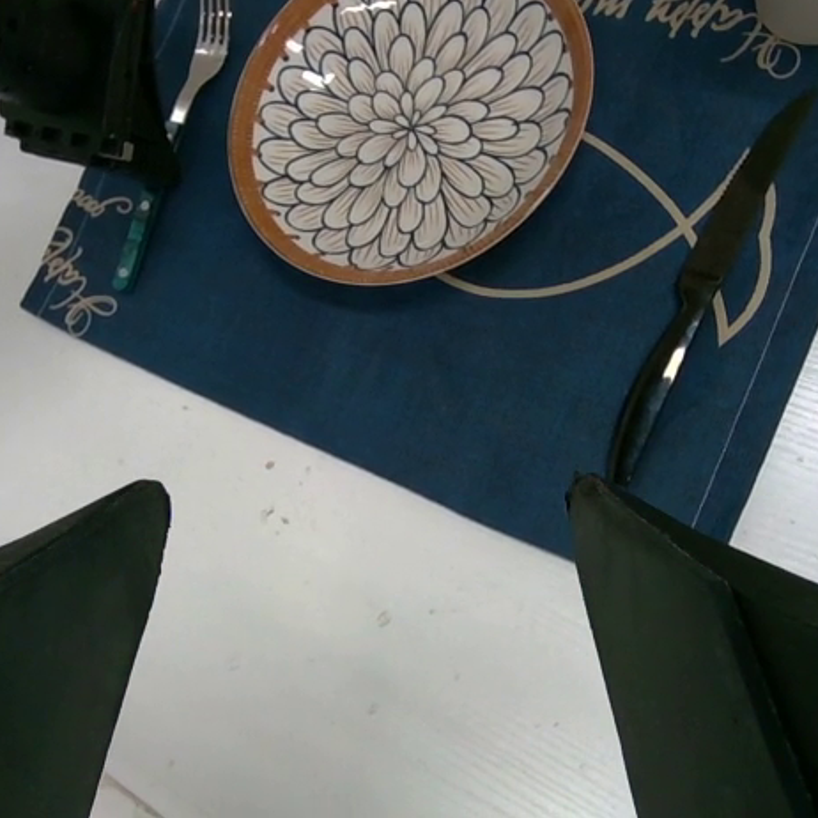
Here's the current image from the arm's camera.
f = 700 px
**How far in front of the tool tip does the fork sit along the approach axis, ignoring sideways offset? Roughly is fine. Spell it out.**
Forty centimetres.

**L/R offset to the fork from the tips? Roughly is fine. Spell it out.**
Left eleven centimetres.

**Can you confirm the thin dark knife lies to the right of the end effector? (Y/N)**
Y.

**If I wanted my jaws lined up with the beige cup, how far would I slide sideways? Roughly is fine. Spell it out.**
Right twenty centimetres.

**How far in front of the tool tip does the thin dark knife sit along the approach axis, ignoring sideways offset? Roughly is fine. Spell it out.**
Nineteen centimetres.

